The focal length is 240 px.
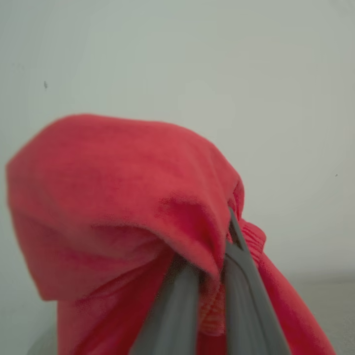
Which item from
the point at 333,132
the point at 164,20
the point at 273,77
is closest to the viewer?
the point at 164,20

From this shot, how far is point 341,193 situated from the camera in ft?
1.558

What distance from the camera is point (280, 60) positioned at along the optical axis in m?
0.361

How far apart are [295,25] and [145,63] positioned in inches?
8.96

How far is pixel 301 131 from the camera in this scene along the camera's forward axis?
1.340 ft

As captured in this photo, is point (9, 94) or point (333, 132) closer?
point (9, 94)

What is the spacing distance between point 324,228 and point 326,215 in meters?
0.040

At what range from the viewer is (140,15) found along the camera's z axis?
32.1 centimetres

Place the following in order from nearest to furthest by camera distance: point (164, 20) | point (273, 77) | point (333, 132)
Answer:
point (164, 20) → point (273, 77) → point (333, 132)

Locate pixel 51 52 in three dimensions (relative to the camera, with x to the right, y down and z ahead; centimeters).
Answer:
(-15.5, -15.3, 32.8)

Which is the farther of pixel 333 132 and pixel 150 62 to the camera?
pixel 333 132

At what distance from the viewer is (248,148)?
0.412 m

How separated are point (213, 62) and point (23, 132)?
27.2 centimetres

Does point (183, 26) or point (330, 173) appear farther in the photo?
point (330, 173)

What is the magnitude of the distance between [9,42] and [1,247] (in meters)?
0.279

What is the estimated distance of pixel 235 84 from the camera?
36.6 centimetres

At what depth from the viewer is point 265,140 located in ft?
1.338

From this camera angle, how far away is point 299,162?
0.433 meters

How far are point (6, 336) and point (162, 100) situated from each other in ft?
1.660

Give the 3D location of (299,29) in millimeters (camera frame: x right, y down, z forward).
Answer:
(181, -223, 345)

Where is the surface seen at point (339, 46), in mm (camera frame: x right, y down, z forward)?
(258, -214, 359)

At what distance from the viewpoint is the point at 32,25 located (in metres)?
0.314

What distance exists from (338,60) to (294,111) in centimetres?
10.8
